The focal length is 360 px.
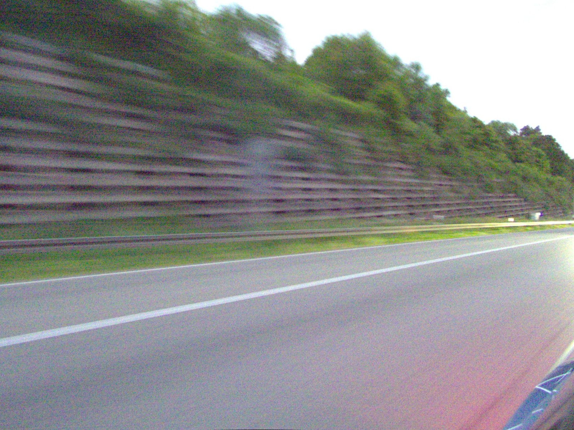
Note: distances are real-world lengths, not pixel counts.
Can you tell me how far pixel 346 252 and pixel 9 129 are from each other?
12.1 metres

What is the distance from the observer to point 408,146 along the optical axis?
30222 mm

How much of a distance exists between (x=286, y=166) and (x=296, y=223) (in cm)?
372

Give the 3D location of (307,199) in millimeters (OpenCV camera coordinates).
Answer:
(1165, -834, 20409)

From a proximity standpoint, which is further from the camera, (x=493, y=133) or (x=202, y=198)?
(x=493, y=133)

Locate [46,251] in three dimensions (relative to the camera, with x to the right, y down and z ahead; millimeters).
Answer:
(-5555, 810, 7841)

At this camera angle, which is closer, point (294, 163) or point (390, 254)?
point (390, 254)

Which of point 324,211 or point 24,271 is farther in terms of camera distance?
point 324,211

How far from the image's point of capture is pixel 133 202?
45.0ft

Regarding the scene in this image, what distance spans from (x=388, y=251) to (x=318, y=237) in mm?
2876

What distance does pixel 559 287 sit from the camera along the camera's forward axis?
7620 mm

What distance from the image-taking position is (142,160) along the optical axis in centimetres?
1391

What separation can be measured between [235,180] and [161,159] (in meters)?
3.67

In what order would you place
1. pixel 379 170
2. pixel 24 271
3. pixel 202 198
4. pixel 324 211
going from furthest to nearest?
1. pixel 379 170
2. pixel 324 211
3. pixel 202 198
4. pixel 24 271

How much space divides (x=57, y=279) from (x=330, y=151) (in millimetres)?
18186

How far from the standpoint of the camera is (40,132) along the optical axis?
450 inches

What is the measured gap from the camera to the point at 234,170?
1690 cm

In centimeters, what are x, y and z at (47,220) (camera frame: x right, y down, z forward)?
(-794, 18, 1123)

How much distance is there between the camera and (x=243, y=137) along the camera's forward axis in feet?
56.9

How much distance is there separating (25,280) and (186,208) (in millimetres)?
7912

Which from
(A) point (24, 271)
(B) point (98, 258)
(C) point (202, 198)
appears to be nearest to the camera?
(A) point (24, 271)

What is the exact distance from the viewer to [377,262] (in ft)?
34.9

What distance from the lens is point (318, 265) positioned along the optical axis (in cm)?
994
